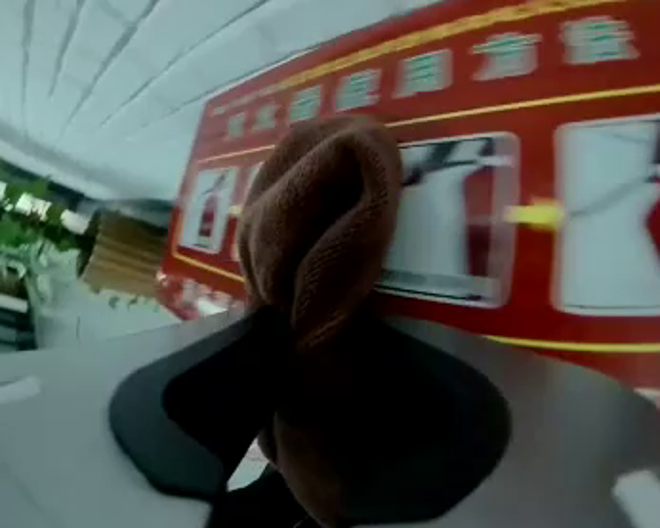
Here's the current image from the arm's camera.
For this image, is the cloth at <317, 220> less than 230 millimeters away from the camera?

Yes.

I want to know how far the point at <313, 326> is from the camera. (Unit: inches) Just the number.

3.9

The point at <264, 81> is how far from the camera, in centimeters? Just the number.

16.8

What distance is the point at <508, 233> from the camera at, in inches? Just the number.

3.3

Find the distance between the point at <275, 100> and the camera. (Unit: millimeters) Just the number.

157

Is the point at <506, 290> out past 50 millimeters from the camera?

Yes.

